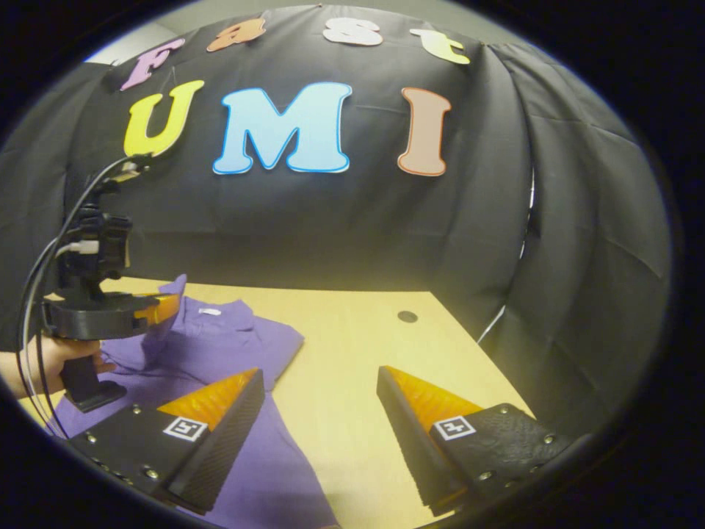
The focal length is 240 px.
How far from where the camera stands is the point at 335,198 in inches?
21.24

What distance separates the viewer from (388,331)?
47.8 centimetres

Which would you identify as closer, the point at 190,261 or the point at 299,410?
the point at 299,410

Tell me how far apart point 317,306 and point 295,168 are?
37.2 cm

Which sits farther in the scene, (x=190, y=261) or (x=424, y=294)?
(x=424, y=294)

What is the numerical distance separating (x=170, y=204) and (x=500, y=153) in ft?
3.078

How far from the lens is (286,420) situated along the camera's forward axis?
240 mm

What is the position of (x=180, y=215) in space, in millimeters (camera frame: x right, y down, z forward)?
(-451, -154, 494)

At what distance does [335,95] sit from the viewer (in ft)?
1.393

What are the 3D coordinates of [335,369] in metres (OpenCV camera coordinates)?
(-0.023, 0.197, 0.354)

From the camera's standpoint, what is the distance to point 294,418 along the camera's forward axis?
0.246 m

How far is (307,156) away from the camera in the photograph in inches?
18.92

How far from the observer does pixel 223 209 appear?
20.01 inches

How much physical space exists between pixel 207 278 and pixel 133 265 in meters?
0.298

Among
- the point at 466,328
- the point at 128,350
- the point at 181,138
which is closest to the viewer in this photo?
the point at 128,350

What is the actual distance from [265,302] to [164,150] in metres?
0.563

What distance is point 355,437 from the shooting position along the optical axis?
0.748ft

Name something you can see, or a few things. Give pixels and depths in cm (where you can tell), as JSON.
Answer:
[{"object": "garment", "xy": [233, 345], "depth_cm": 36.5}, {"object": "purple sleeve", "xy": [153, 340]}]
